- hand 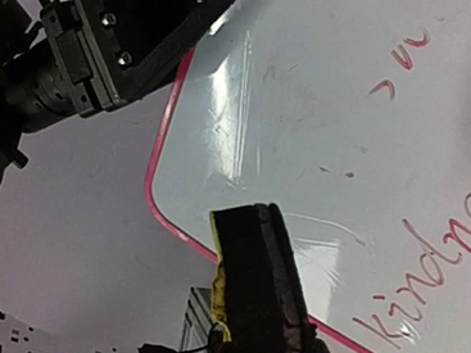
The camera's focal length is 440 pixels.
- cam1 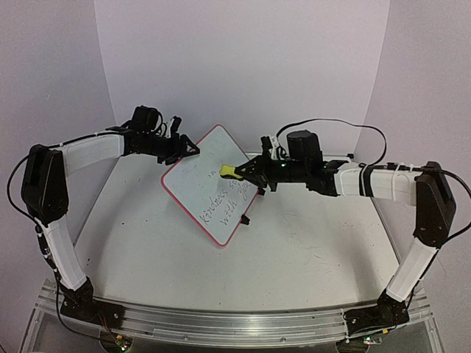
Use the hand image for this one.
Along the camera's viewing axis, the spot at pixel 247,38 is 8 in out.
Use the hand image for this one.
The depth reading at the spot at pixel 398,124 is 8 in.
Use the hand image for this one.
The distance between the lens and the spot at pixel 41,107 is 11 in.
